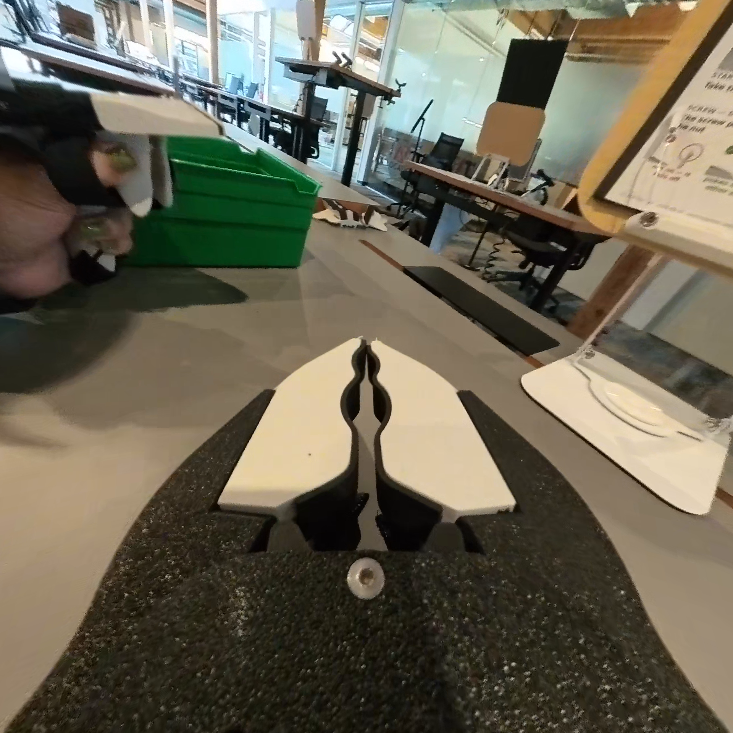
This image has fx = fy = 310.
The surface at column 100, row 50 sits 309.6cm from the camera.
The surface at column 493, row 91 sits 368.8cm from the camera.
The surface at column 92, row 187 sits 17.2cm from the camera.
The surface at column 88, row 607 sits 11.7cm from the camera.
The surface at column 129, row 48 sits 425.0cm from the camera.
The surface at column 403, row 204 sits 443.8cm from the camera.
